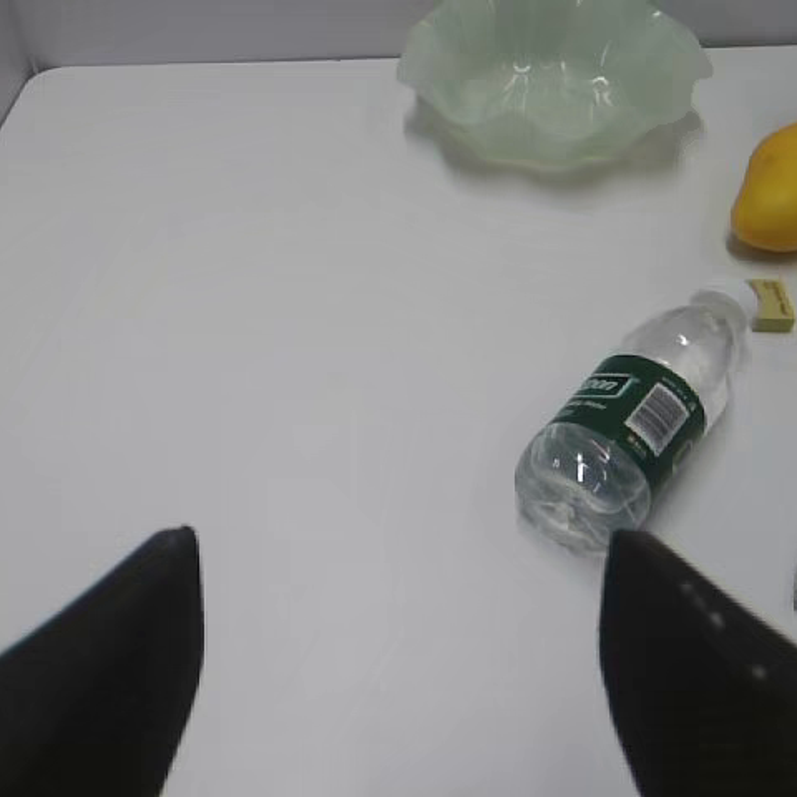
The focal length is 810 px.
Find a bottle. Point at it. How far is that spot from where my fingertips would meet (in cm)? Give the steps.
Where the fingertips would meet: pixel (399, 609), depth ≈ 12.0 cm
Bottle: pixel (591, 472), depth ≈ 35.0 cm
Ahead = object depth - fingertip depth = 35.0 - 12.0 = 23.0 cm
Right of the fingertips ≈ 8.8 cm
Down from the fingertips ≈ 0.9 cm
Distance = √(ahead² + right² + down²) = √(23.0² + 8.8² + 0.9²) = 24.6 cm
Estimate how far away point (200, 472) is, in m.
0.41
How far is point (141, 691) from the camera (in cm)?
9.6
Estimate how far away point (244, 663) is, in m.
0.35
